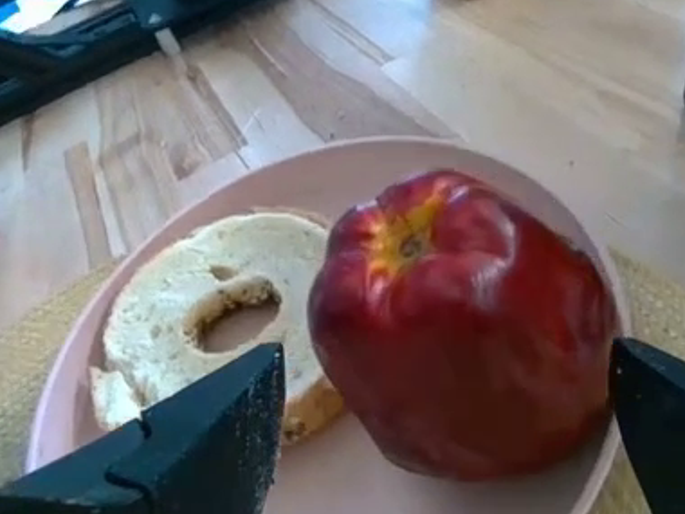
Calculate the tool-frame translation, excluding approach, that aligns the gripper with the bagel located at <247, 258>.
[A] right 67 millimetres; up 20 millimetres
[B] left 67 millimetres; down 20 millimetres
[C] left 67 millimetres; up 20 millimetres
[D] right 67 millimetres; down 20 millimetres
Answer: B
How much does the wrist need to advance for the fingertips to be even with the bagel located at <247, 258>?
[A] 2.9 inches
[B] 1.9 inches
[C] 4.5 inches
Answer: C
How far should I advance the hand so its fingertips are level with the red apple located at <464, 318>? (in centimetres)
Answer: 0.7 centimetres
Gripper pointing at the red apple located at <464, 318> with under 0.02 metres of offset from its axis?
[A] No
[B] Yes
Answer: B
